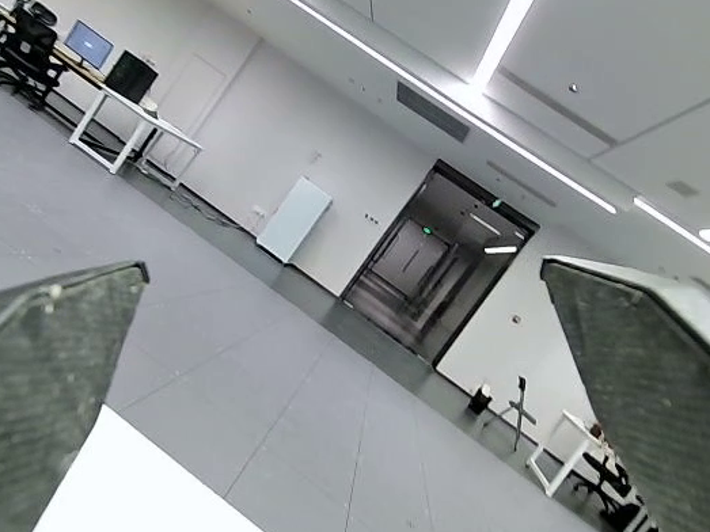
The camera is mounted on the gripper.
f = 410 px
depth from camera for pixel (80, 276)
a. 2.9 in
b. 1.3 in
c. 0.9 in
d. 2.0 in
a

What's the spatial distance between pixel (667, 3) and pixel (656, 284)?
a. 50.7 in
b. 109.6 in
c. 23.4 in
b

For this image, determine the depth of pixel (667, 3).
a. 201.9 in
b. 48.6 in
c. 125.6 in
d. 78.1 in
d

Pixel (240, 467) and pixel (656, 284): which is further from the camera?
a. pixel (240, 467)
b. pixel (656, 284)
a

Estimate depth: pixel (167, 479).
a. 34.5 in
b. 16.4 in
b

Tell me the distance between the camera and pixel (72, 426).
a. 8.3 in
b. 1.7 in
c. 2.9 in
d. 4.9 in
c

